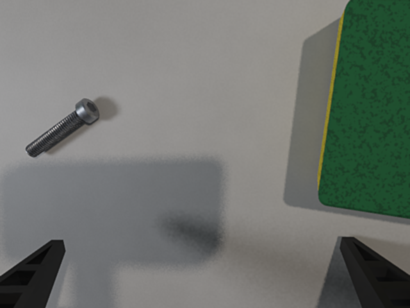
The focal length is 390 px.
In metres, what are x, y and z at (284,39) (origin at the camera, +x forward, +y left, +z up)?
(0.135, -0.027, 0.039)

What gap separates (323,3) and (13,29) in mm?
123

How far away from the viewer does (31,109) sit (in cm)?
16.7

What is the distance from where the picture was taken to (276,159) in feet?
0.469

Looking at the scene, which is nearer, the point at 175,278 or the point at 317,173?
the point at 317,173

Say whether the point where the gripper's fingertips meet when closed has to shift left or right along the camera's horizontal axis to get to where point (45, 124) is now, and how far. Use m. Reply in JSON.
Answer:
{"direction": "left", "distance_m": 0.067}

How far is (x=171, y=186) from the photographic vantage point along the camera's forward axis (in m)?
0.156

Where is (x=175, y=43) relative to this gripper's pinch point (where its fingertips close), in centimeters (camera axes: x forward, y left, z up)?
(0.5, 1.0, 7.3)

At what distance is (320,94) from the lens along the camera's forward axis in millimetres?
135

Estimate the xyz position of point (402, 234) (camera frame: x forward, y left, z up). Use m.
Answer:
(0.136, -0.069, -0.028)

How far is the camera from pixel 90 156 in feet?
0.535

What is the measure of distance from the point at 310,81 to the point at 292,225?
53 millimetres

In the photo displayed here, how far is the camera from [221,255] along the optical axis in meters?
0.156

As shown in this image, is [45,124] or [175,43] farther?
[45,124]

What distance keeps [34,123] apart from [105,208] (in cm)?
4.7

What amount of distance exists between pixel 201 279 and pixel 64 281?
0.066 metres

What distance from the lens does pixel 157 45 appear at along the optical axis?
0.147m

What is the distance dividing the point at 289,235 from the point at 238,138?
0.041 metres

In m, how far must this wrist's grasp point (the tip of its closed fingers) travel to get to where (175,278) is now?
0.033

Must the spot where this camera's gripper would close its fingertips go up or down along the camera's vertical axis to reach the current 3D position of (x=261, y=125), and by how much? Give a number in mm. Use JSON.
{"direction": "up", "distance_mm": 42}

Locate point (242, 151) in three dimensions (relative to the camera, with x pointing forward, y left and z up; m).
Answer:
(0.146, -0.014, 0.001)

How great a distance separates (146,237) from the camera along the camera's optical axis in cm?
16.3

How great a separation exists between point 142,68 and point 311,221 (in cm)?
8.6

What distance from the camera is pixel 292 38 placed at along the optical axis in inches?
5.28
